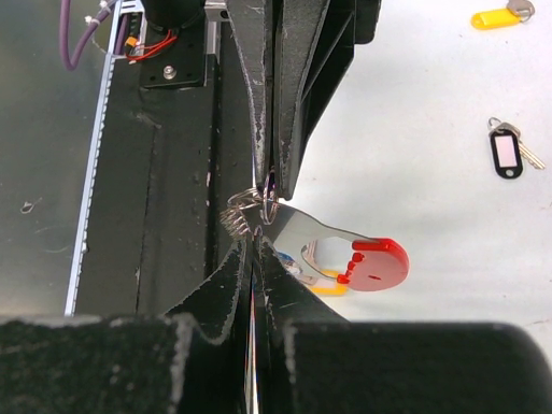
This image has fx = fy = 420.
Operator: Grasp planning: width of the small black-rimmed oval tag at (504, 140)?
Robot: 2.3 cm
Operator: What is the depth value of the yellow-tagged key at (496, 18)?
Robot: 42.4 cm
